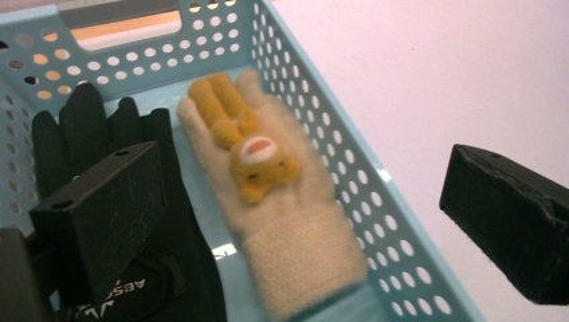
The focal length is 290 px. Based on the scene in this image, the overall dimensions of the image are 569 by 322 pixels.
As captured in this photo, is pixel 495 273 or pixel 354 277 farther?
pixel 495 273

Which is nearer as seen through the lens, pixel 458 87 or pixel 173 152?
pixel 173 152

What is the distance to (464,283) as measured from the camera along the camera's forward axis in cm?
21.7

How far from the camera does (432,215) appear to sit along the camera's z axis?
0.789 feet

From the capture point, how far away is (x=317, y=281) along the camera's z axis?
0.165m

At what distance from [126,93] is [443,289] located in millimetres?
280

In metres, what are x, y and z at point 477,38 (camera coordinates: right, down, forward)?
(0.244, -0.154, 0.362)

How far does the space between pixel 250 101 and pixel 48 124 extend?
14.7 centimetres

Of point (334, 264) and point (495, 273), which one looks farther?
point (495, 273)

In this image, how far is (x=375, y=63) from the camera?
0.320m

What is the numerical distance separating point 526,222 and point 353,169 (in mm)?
113

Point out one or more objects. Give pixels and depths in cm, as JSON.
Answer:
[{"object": "cream glove", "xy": [295, 228], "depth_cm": 17.6}, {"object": "basket", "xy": [376, 222], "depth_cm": 17.1}]

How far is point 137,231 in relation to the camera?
0.260 feet

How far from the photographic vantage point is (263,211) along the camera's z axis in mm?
180

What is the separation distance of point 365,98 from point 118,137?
22.4 centimetres

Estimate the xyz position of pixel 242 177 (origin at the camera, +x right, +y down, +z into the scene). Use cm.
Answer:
(-2.5, 1.1, 17.9)

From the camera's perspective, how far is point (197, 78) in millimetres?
282

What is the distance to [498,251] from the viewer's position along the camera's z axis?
0.073 m
